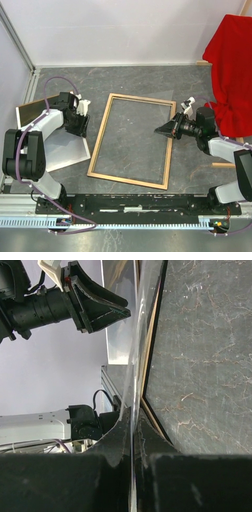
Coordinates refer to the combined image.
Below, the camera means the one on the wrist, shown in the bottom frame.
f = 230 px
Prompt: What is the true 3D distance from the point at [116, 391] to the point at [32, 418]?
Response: 9.8 inches.

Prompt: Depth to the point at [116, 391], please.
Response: 27.0 inches.

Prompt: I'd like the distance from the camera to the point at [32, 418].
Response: 21.1 inches.

